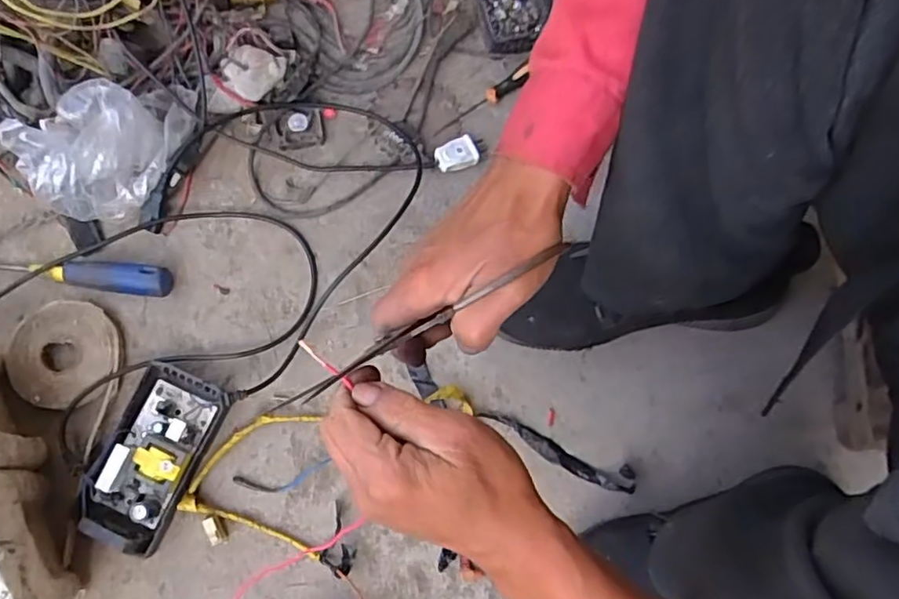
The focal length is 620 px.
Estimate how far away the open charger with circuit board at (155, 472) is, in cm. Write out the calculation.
Endpoints: (191, 374), (102, 543)
Actual span: about 18.0 cm
Apparent span = sqrt((191 - 102)^2 + (543 - 374)^2) = 191 px
Distance = focal length * actual span / apparent span = 620 * 18.0 / 191 = 58.4 cm
